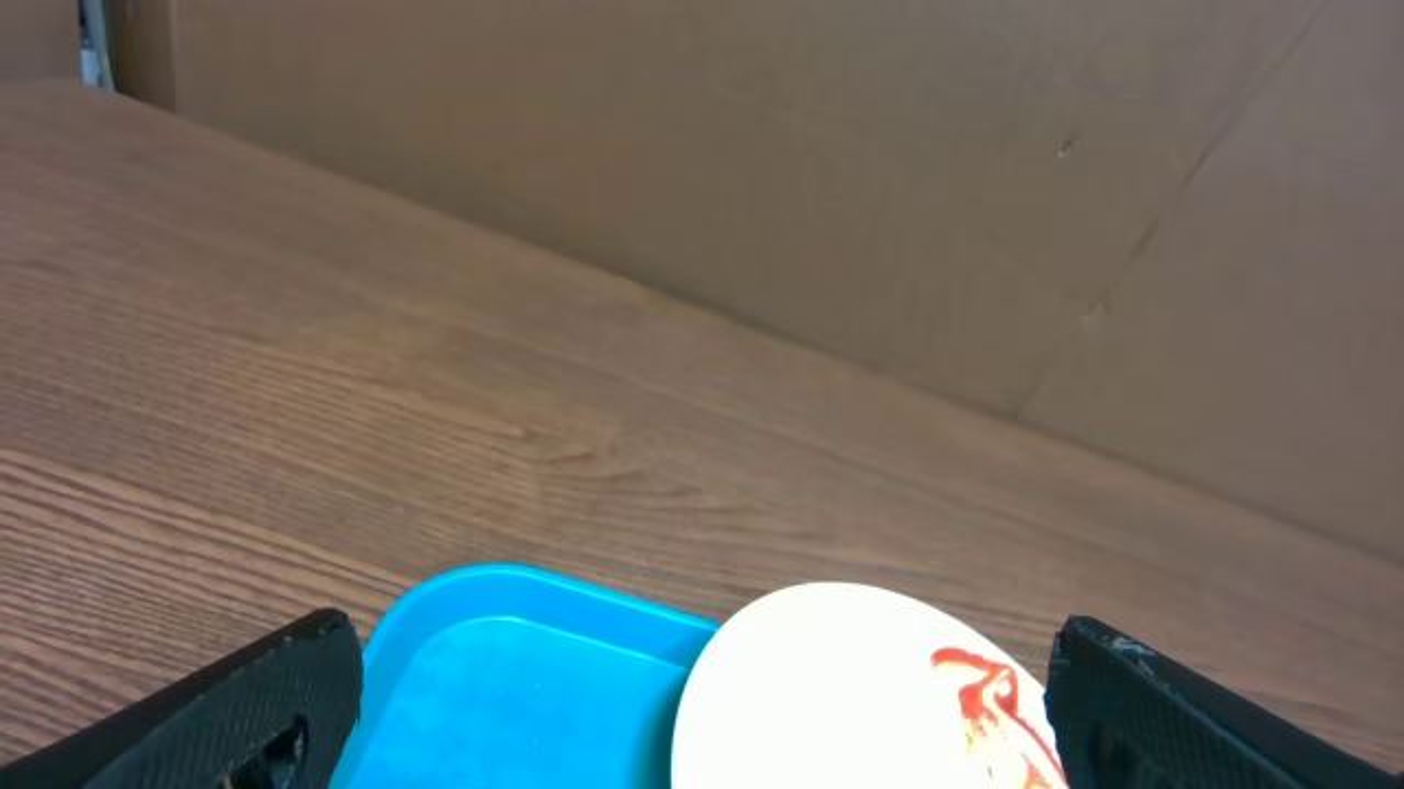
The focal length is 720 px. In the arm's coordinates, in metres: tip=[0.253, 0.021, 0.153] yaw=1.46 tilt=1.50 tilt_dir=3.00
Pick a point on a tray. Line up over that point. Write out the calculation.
Tray: at (529, 665)
Where the gripper would land: below the image
Offset right in the image ≈ -0.011 m
Offset up in the image ≈ 0.118 m
Image right, in the arm's axes = (cos(yaw), sin(yaw)) = (cos(1.46), sin(1.46)) = (0.111, 0.994)
Image up, in the arm's axes = (-sin(yaw), cos(yaw)) = (-0.994, 0.111)
Move = offset right × image right + offset up × image up = -0.011 × (0.111, 0.994) + 0.118 × (-0.994, 0.111) = (-0.119, 0.002) m
New position = tip + move = (0.253, 0.021) + (-0.119, 0.002) = (0.134, 0.023) m
Length of the move = √((-0.119)² + 0.002²) = 0.119 m
Lined up already (within 0.02 m)? 0.119 ≥ 0.02, so no
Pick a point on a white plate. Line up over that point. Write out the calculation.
White plate: at (850, 691)
Where the gripper would land: below the image
Offset right in the image ≈ 0.120 m
Offset up in the image ≈ 0.130 m
Image right, in the arm's axes = (cos(yaw), sin(yaw)) = (cos(1.46), sin(1.46)) = (0.111, 0.994)
Image up, in the arm's axes = (-sin(yaw), cos(yaw)) = (-0.994, 0.111)
Move = offset right × image right + offset up × image up = 0.120 × (0.111, 0.994) + 0.130 × (-0.994, 0.111) = (-0.116, 0.134) m
New position = tip + move = (0.253, 0.021) + (-0.116, 0.134) = (0.137, 0.155) m
Length of the move = √((-0.116)² + 0.134²) = 0.177 m
Lined up already (within 0.02 m)? 0.177 ≥ 0.02, so no
